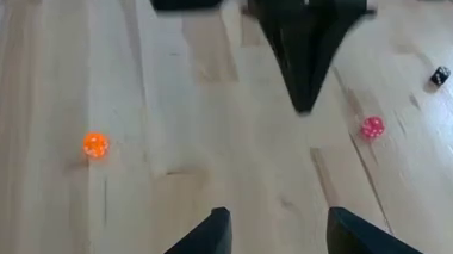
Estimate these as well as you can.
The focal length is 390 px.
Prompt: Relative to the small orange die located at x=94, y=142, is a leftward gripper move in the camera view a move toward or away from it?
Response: toward

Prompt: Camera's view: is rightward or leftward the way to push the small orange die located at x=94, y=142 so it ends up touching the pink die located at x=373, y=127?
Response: rightward

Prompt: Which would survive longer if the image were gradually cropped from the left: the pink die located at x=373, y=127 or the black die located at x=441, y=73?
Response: the black die

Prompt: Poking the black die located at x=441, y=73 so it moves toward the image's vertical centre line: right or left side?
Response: right

